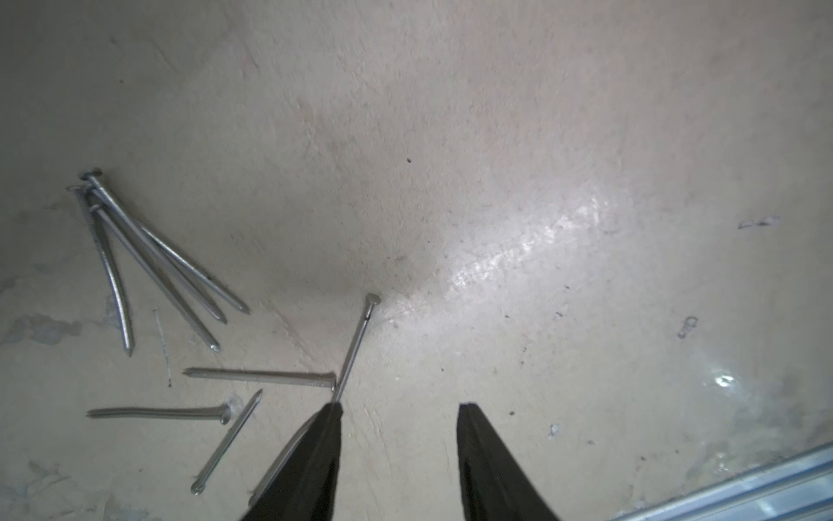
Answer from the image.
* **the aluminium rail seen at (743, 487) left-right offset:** right: 19.8 cm
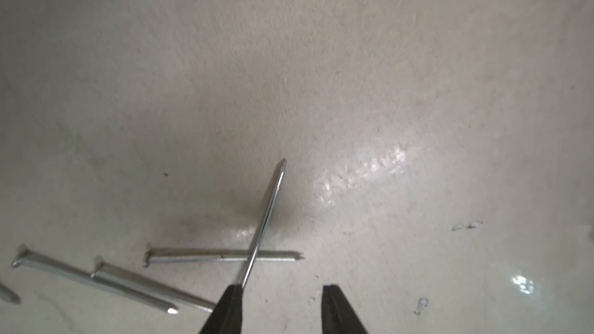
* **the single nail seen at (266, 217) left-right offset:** left: 1.1 cm
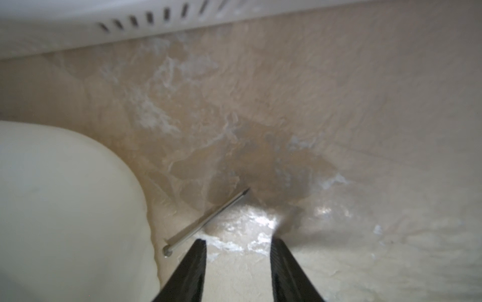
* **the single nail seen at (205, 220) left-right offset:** left: 2.0 cm
